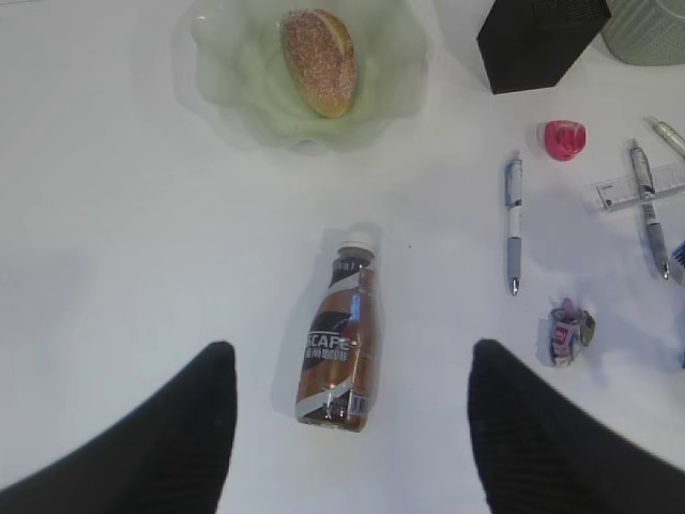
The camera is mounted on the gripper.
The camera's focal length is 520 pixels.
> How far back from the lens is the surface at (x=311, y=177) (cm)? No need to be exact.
~51 centimetres
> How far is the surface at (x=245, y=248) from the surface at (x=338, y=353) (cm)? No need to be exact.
~14 centimetres
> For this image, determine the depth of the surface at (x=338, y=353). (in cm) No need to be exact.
~41 centimetres
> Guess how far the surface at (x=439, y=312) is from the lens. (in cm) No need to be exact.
~48 centimetres
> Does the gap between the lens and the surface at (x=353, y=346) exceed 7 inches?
Yes
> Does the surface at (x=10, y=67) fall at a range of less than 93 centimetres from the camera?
Yes
